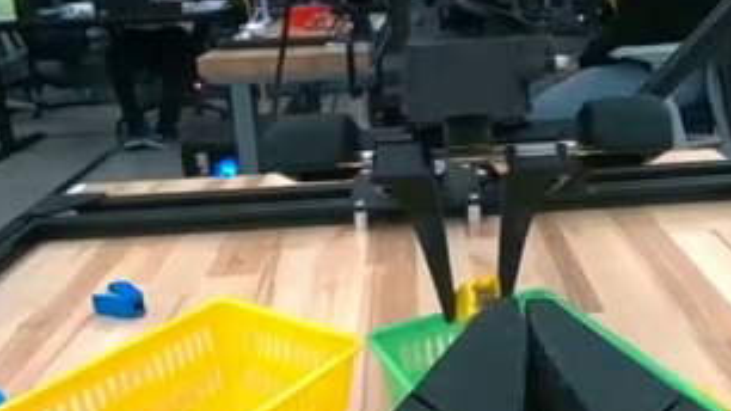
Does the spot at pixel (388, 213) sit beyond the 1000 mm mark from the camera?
no

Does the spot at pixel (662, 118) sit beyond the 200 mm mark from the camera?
yes

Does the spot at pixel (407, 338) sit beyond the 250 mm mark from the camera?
yes

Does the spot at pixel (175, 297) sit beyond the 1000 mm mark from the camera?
no

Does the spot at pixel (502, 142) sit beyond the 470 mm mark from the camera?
no

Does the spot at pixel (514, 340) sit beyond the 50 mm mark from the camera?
yes

